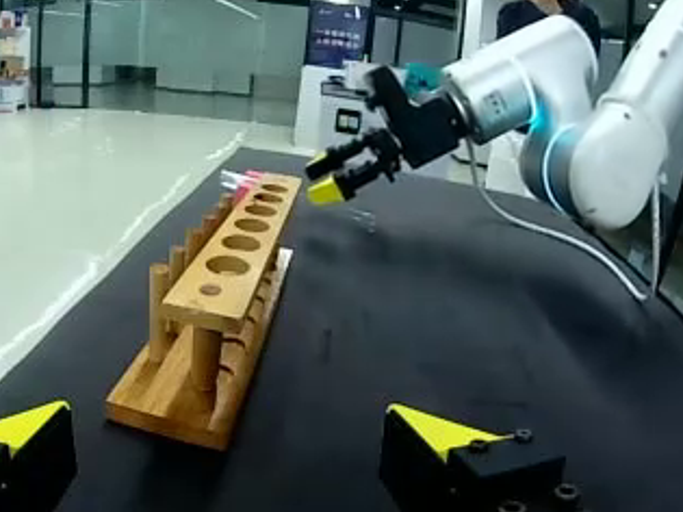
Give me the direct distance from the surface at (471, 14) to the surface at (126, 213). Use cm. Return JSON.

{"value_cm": 441.2}

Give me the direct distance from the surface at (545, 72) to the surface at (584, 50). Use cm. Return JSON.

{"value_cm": 6.7}

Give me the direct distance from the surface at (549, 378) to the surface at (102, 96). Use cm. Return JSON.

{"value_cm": 616.5}

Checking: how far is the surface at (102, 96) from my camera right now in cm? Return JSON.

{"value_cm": 511.1}

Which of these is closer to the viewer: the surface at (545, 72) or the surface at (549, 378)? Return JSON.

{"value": "surface at (549, 378)"}

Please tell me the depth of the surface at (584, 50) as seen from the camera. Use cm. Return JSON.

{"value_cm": 44.6}

